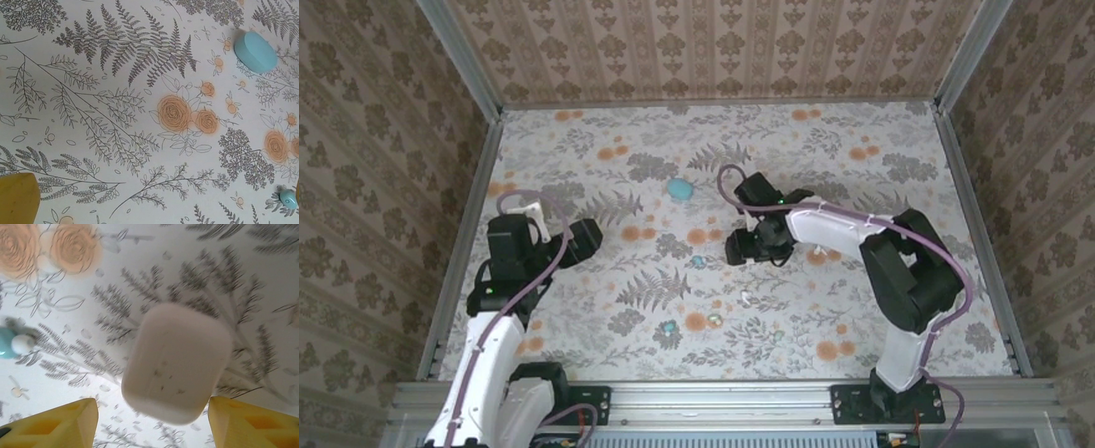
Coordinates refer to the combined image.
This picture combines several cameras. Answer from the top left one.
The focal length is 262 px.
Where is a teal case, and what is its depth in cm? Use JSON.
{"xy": [255, 51], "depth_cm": 33.3}
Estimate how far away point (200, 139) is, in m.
0.280
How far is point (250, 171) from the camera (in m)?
0.295
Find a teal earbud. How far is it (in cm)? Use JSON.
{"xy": [288, 198], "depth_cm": 29.2}
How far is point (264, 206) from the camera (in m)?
0.288
